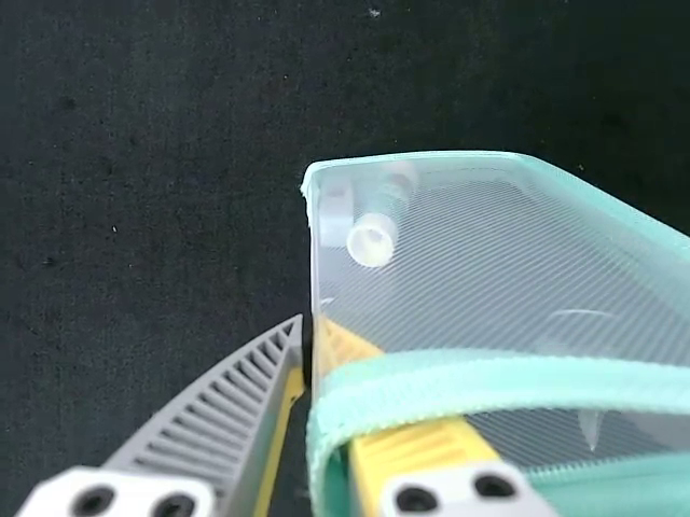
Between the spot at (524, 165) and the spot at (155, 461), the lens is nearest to the spot at (155, 461).
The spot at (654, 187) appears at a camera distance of 0.28 meters.
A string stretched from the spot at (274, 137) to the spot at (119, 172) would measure 0.09 meters.
